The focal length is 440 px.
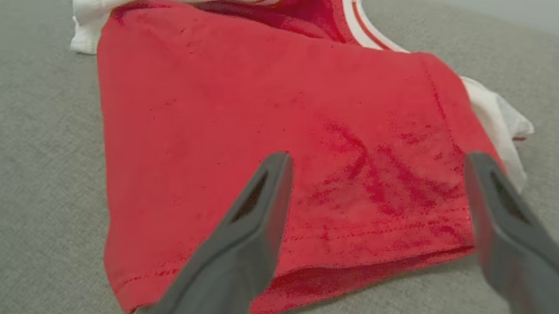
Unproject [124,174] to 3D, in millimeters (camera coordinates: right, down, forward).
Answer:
(-75, 8, 235)

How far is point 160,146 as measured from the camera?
237mm

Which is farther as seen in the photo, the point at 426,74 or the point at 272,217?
the point at 426,74

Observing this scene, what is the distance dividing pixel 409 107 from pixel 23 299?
0.670 feet

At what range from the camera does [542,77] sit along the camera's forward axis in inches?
11.51

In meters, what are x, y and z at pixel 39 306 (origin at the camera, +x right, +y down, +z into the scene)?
(-0.110, 0.070, 0.227)

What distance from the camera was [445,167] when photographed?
180 millimetres

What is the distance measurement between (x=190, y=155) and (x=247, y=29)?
0.095 meters

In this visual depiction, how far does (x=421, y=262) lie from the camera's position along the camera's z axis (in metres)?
0.189

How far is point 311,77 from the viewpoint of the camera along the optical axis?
233 millimetres

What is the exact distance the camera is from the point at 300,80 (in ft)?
0.768

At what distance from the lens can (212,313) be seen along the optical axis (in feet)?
0.239

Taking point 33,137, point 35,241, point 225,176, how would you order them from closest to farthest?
1. point 225,176
2. point 35,241
3. point 33,137

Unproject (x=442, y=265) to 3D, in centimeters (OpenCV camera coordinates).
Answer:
(7.8, 5.3, 20.0)

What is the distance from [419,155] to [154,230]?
0.123 metres

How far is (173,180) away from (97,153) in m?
0.086

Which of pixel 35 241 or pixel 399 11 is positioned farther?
pixel 399 11

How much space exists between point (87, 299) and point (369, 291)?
131mm

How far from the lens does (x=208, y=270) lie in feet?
0.262

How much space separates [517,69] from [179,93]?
24.2 centimetres

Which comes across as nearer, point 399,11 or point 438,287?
point 438,287

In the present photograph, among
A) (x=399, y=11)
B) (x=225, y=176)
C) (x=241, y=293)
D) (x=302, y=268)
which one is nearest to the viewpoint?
(x=241, y=293)

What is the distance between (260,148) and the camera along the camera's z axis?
0.214 metres
